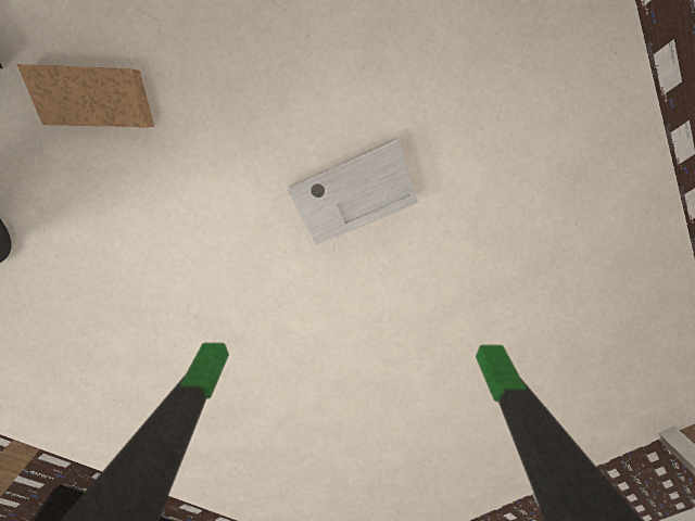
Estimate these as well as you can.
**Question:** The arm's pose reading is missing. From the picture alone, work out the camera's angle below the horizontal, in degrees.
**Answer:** 62 deg

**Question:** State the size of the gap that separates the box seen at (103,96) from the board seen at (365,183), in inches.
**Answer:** 5.0 in

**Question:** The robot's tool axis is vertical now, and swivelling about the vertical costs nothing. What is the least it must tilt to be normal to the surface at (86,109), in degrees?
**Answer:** 0 deg

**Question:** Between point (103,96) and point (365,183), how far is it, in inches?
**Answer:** 9.1 in

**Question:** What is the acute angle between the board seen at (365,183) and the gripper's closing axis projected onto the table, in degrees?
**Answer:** 22 deg

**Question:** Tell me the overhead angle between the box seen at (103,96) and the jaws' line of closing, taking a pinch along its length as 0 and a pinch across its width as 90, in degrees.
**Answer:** 2 deg

